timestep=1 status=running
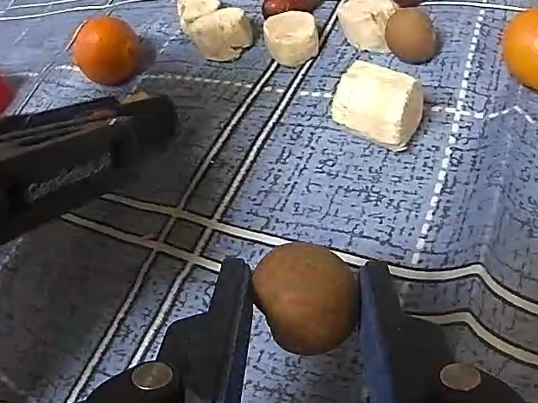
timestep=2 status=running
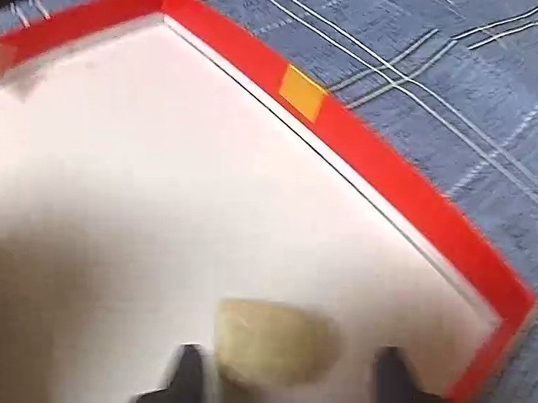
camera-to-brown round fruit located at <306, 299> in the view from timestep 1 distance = 106 millimeters.
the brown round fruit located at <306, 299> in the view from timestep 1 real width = 21 millimeters.
